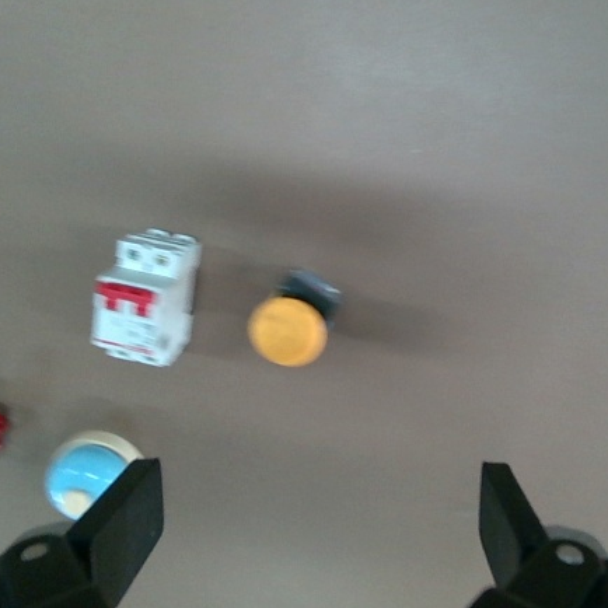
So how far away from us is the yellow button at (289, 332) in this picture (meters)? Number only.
0.299

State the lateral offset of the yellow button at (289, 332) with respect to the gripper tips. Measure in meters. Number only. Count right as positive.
-0.028

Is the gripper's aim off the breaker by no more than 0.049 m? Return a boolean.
false

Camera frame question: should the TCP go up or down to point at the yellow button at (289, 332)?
up

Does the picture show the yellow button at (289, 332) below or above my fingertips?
above

